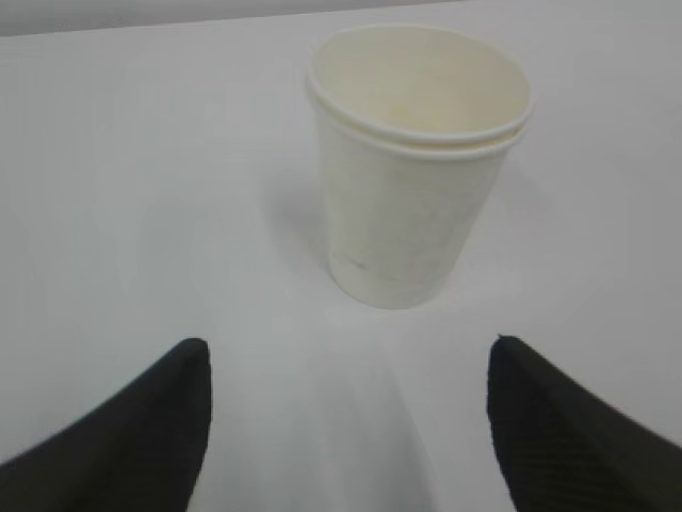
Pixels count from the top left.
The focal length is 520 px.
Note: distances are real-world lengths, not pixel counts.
What is the direct line distance between point x=5, y=67 and point x=218, y=206?
=> Close to 196 millimeters.
Would you say point x=373, y=390 sits under 400 millimeters away from the camera?
=> yes
How far does the camera sit from point x=79, y=282?
=> Its depth is about 215 millimeters.
